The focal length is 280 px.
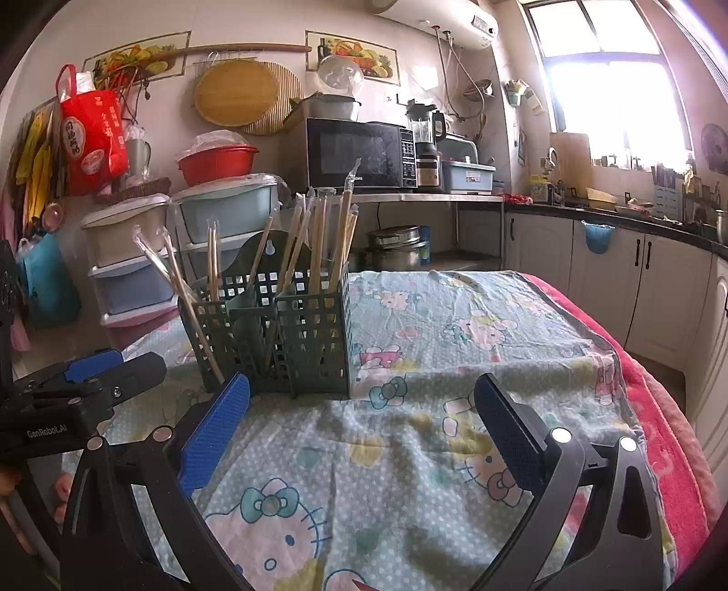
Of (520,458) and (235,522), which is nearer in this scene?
(520,458)

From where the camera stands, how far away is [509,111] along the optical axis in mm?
1390

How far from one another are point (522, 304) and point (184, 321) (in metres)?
0.509

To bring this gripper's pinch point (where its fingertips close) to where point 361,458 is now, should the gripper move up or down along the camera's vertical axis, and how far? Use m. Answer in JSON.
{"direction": "down", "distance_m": 0.084}

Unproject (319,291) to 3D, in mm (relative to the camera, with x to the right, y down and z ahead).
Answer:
(-45, -8, 294)

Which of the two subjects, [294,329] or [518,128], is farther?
[518,128]

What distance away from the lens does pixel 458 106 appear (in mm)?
1472

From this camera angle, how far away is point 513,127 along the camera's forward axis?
1.445m

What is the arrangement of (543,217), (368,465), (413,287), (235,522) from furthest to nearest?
(543,217), (413,287), (368,465), (235,522)

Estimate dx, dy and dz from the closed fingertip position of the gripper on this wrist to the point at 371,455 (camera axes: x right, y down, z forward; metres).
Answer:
(0.007, 0.084, 0.061)

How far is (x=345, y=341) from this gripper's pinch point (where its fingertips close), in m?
0.118

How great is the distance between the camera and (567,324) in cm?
34.7

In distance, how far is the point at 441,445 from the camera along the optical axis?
0.191 meters

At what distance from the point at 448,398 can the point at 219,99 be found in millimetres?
1278

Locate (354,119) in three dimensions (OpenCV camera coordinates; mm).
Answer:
(-25, -651, 867)

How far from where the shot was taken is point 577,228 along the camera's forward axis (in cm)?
103.3

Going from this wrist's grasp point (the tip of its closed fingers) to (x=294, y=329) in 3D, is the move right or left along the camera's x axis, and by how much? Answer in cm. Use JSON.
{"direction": "left", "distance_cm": 6.1}

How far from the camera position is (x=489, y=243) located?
1.522 meters

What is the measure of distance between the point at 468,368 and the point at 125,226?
0.919m

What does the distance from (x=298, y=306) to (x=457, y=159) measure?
138.7cm

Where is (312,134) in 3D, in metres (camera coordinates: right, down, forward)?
(-0.160, -0.536, 0.789)

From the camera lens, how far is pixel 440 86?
1390 mm

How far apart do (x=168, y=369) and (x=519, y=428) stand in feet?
1.239

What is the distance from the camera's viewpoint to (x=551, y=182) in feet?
4.605

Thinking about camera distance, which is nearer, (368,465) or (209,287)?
(368,465)

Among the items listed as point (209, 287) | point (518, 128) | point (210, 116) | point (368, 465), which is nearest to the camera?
point (368, 465)

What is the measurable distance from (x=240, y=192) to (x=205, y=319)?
0.623 meters
